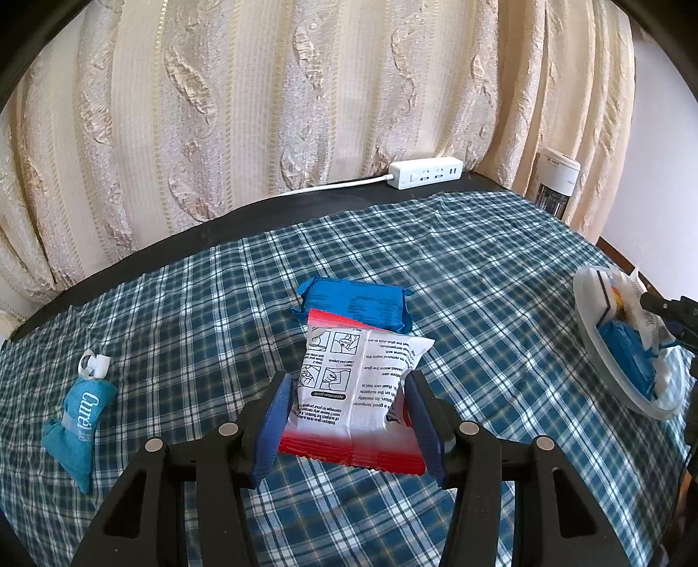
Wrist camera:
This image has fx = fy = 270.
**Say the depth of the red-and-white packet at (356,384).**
10.4 centimeters

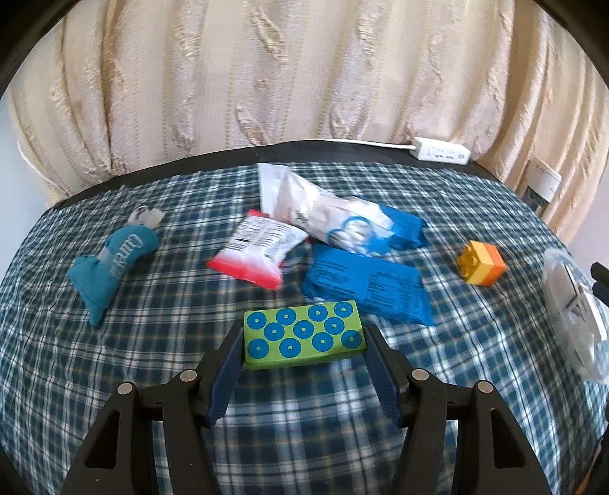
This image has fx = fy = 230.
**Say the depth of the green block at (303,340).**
11.1 centimeters

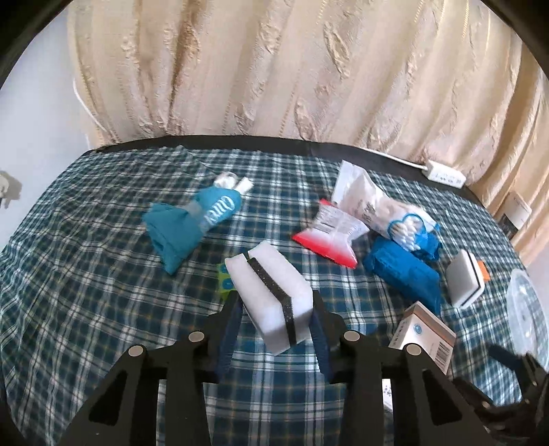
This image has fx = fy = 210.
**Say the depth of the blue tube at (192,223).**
17.5 centimeters

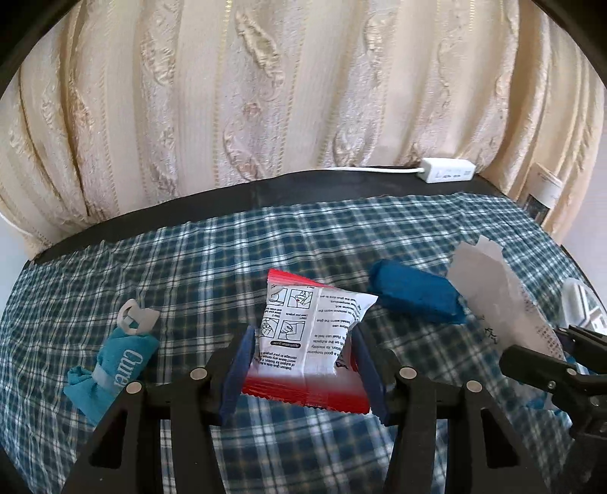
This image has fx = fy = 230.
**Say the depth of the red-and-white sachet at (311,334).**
10.5 centimeters

